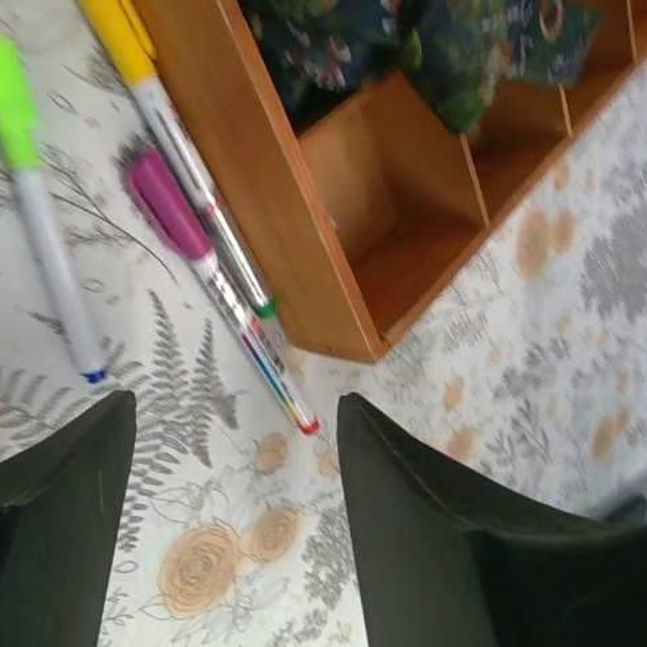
A grasp on the magenta pen cap at x=152, y=185 requires a jaw opening of about 15 mm.
Along its longest axis, the magenta pen cap at x=152, y=185 measures 40 mm.
The camera sees the magenta pen cap at x=152, y=185 at a depth of 197 mm.
